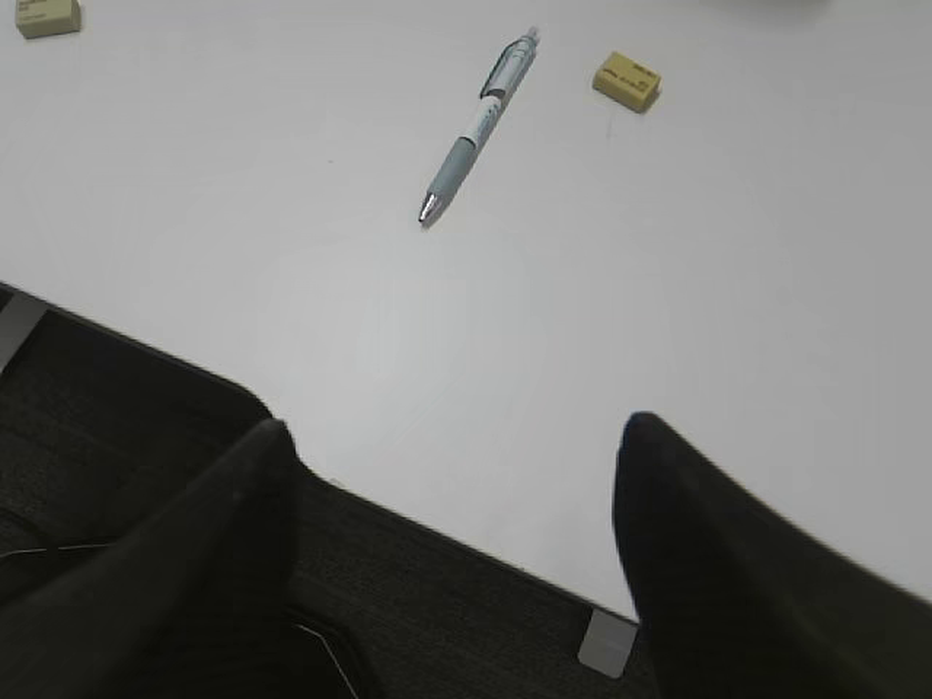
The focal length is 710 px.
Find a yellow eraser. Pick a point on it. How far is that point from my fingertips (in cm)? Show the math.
Where the fingertips would meet: pixel (462, 472), depth ≈ 12.1 cm
Yellow eraser: pixel (622, 79), depth ≈ 39.6 cm
Ahead = object depth − fingertip depth = 39.6 − 12.1 = 27.5 cm
Right of the fingertips ≈ 8.6 cm
Down from the fingertips ≈ -16.0 cm
Total distance = √(ahead² + right² + down²) = √(27.5² + 8.6² + (-16.0)²) = 33.0 cm
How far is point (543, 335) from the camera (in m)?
0.342
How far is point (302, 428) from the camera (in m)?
0.320
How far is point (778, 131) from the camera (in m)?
0.397
